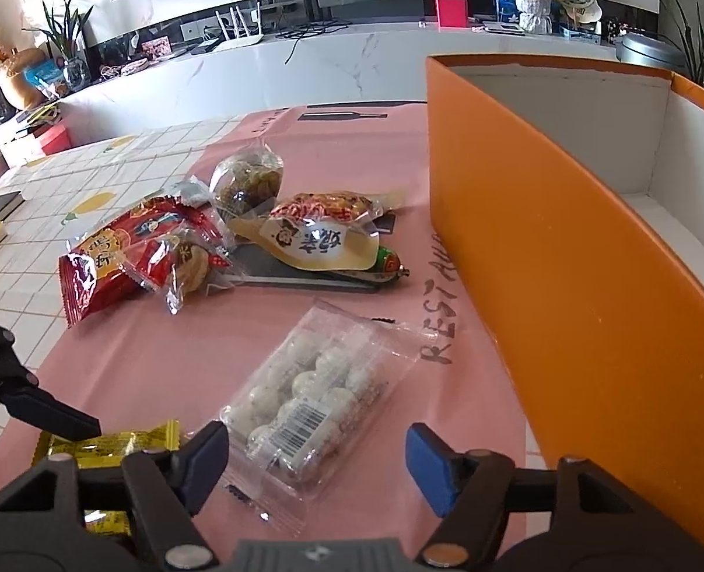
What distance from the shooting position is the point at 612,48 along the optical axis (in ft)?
4.124

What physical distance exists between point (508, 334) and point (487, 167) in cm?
7.7

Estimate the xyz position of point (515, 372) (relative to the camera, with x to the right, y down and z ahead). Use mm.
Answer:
(77, 39, 193)

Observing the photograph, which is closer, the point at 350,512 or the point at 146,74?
the point at 350,512

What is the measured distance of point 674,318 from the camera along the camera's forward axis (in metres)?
0.085

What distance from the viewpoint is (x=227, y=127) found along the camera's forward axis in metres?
0.499

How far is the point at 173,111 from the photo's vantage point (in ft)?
5.621

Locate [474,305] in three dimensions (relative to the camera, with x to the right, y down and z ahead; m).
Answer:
(0.068, 0.010, 0.238)

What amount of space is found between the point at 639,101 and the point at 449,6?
152.2cm

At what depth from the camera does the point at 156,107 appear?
170.7cm

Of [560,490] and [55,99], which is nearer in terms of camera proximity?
[560,490]

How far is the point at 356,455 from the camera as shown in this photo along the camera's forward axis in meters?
0.178

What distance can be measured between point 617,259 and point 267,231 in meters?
0.194

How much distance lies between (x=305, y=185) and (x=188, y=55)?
5.477 ft

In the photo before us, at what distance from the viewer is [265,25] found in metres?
1.632

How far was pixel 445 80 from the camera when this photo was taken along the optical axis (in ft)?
0.677

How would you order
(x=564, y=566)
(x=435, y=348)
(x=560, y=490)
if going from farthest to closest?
(x=435, y=348)
(x=560, y=490)
(x=564, y=566)

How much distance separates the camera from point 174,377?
0.722ft

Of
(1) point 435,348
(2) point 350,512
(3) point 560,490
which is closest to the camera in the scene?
(3) point 560,490

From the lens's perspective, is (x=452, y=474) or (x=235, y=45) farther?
(x=235, y=45)

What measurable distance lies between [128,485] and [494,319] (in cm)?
18.3

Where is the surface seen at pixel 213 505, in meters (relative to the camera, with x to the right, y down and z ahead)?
(-0.059, 0.094, 0.164)

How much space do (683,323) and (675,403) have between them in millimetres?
21
